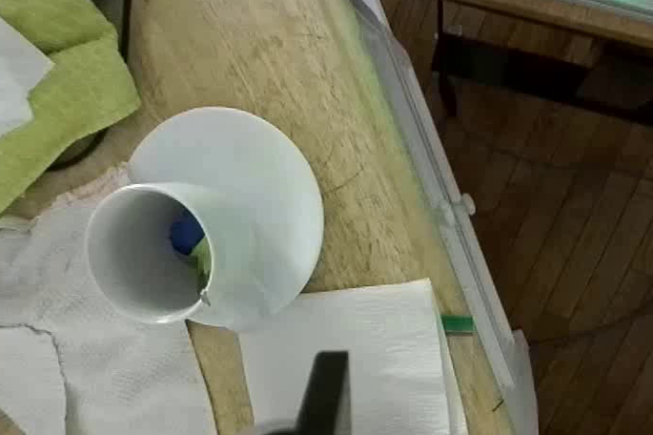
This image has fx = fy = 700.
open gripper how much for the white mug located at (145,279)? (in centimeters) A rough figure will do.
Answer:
I'd estimate 12cm.
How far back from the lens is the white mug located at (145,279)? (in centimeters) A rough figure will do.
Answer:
I'd estimate 50cm.
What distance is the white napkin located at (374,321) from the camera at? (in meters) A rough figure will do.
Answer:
I'd say 0.56m.
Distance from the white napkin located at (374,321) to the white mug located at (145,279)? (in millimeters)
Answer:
roughly 173mm
